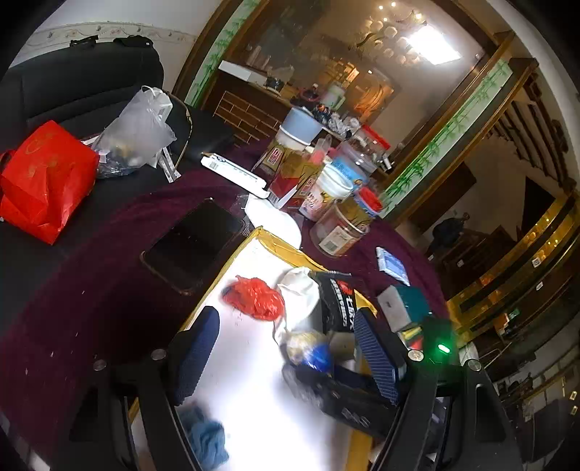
Question: The surface at (336, 74) closer than the surface at (104, 183)? True or false?
Answer: False

Question: What is the depth value of the surface at (202, 85)? [m] Number only.
Answer: 1.123

Question: Give me the range from the camera to the surface at (239, 89). [m] Number only.
Answer: 1.007

Question: Work out how far the surface at (275, 69) is from the camera's viewpoint. [m] Number only.
Answer: 1.061

